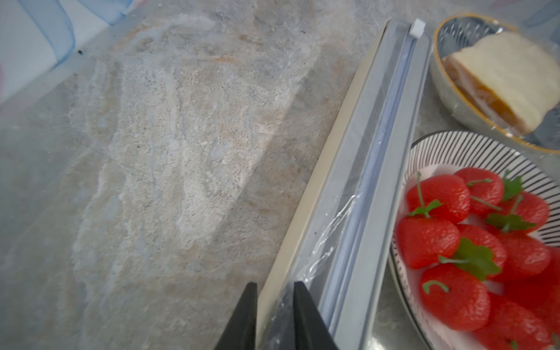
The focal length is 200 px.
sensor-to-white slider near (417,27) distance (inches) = 7
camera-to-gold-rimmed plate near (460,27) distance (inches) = 10
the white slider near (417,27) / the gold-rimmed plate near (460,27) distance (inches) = 6
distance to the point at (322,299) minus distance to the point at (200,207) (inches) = -3
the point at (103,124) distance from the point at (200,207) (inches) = 4
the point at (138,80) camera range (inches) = 8
